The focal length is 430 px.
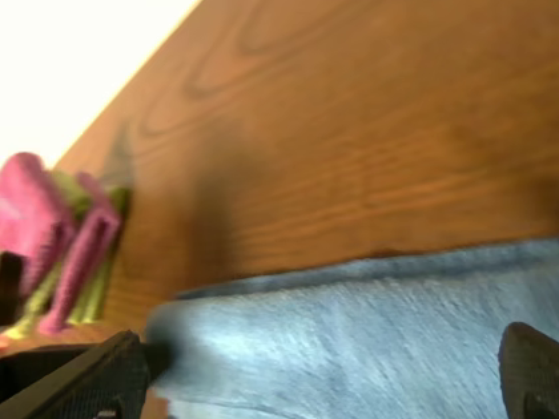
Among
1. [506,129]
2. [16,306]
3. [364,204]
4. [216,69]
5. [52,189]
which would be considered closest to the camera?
[506,129]

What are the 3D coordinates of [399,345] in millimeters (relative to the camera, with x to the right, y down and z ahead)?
(43, 48, 151)

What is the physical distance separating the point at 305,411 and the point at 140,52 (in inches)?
19.92

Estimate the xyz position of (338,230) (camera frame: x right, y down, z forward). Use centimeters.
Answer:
(3.0, 1.0, 21.3)

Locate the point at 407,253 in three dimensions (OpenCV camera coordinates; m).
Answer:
(0.054, 0.018, 0.177)

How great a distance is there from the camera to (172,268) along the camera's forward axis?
0.357 meters

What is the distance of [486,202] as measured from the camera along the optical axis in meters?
0.153

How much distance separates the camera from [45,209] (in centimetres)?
43.9

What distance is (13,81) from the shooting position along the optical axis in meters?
0.677

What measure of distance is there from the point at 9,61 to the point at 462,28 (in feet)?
2.152

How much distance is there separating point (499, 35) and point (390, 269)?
0.104 meters

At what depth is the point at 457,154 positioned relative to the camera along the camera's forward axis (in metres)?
0.167

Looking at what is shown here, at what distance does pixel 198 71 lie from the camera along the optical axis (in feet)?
1.311

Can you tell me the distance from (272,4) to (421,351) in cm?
27.0

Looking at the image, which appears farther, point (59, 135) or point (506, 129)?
point (59, 135)

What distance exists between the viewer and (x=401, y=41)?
0.204 metres

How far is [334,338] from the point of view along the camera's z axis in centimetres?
17.0

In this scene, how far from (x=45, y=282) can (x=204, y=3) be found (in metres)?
0.326

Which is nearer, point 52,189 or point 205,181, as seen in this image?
point 205,181

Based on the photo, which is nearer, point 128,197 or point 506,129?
point 506,129

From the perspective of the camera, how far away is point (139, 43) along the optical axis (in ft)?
1.780

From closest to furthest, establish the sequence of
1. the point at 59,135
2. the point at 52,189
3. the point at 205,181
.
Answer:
1. the point at 205,181
2. the point at 52,189
3. the point at 59,135

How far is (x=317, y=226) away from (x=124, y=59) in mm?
466
